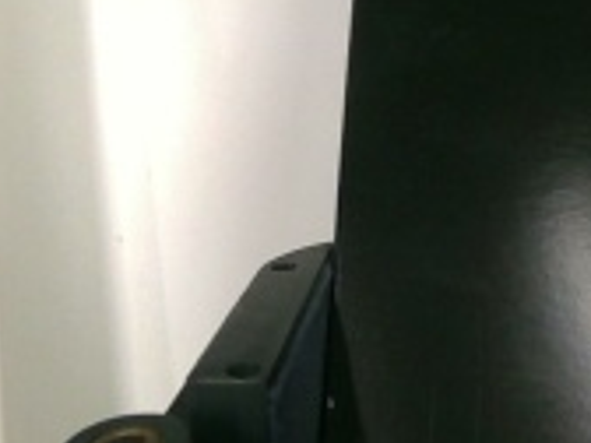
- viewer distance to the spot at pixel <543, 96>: 10 centimetres
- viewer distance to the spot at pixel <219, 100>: 21 centimetres
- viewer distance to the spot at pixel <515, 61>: 10 centimetres
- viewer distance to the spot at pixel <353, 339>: 9 centimetres
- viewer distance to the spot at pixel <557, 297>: 8 centimetres
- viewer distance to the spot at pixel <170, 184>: 20 centimetres
